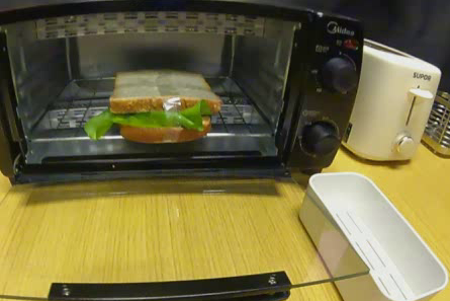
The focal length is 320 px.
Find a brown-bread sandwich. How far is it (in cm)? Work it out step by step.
Position in the image: (165, 104)
Edges: (109, 106), (219, 106)
Size in pixels = 219 - 109 = 110 px
Physical size ≈ 9.8 cm
Distance from the camera = focal length · physical size / size in pixels = 320 · 9.8 / 110 = 28.5 cm
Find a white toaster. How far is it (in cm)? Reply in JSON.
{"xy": [398, 76], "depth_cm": 29.1}
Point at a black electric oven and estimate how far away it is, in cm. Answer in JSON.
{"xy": [272, 56], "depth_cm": 29.0}
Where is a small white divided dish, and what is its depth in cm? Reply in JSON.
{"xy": [358, 228], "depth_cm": 26.7}
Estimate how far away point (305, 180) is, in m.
0.32
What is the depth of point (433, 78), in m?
0.29
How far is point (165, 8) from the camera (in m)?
0.21
